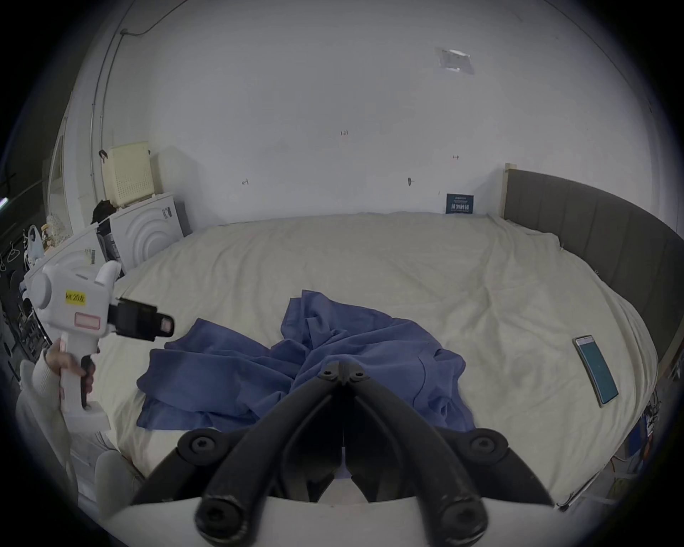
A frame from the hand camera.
depth check: pixel (441,232) beyond pixel (399,136)? no
Give me the direct distance from pixel (445,238) to pixel (278,207). Answer in centimeters. My estimate is 94.7cm.
What's the additional depth of pixel (178,232) compared with pixel (512,340) in centimeters? Just about 89.2cm.
Camera distance of pixel (388,162) in centimeters? Maybe 96.3cm.
Is pixel (278,207) less than 86cm from the camera? no
Give an estimate of the distance between pixel (512,340) and pixel (399,136). Answer in centimeters. ~104.8cm
